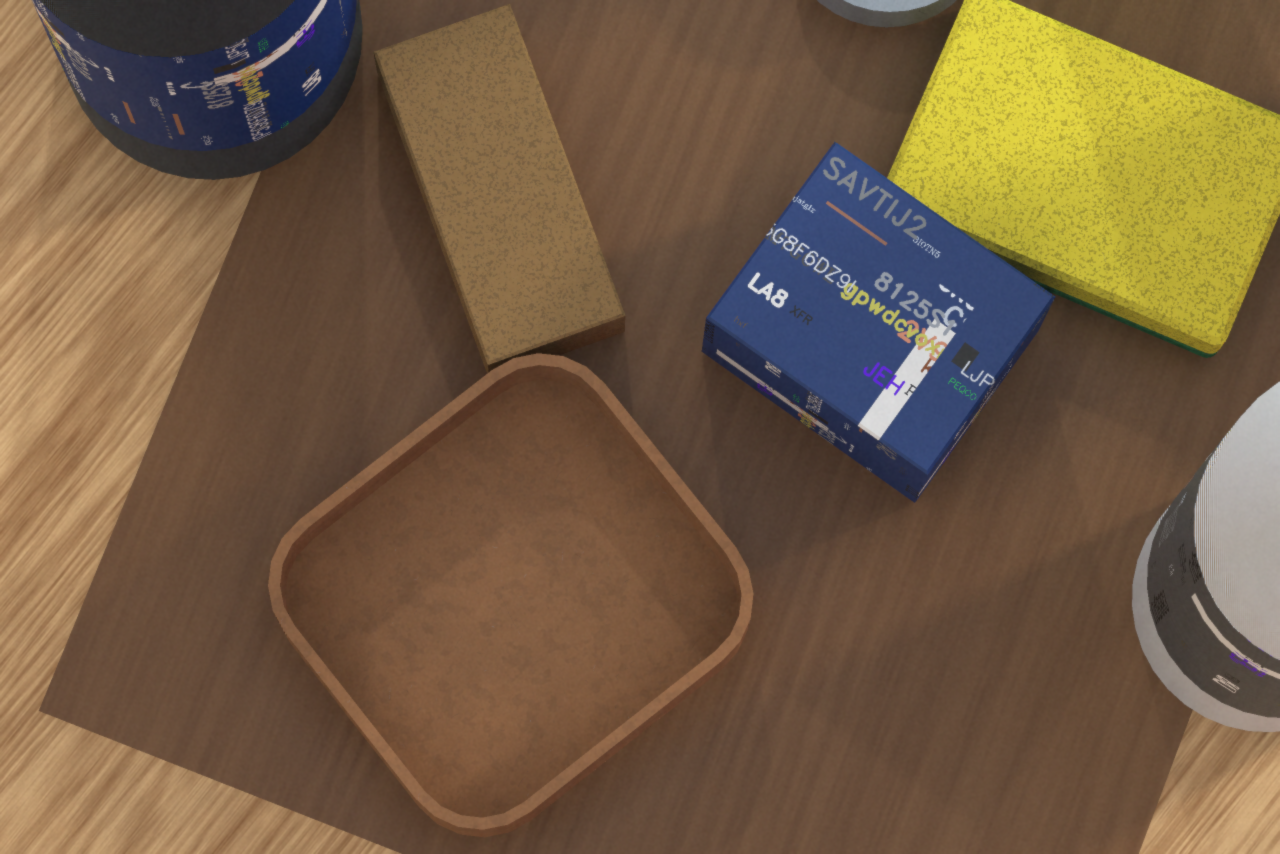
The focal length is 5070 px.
[request] Say the depth of the surface at x=1165, y=501.
[1] 1.46 m [2] 5.98 m [3] 0.72 m [4] 2.96 m
[reply] 1
[request] How much is the distance from the tray near x=511, y=594 to the box near x=874, y=321?
[1] 0.13 m [2] 0.07 m
[reply] 1
[request] Using depth, how far is the surface at x=177, y=802 from the surface at x=1165, y=501?
[1] 0.30 m [2] 1.45 m [3] 0.85 m [4] 0.50 m
[reply] 1
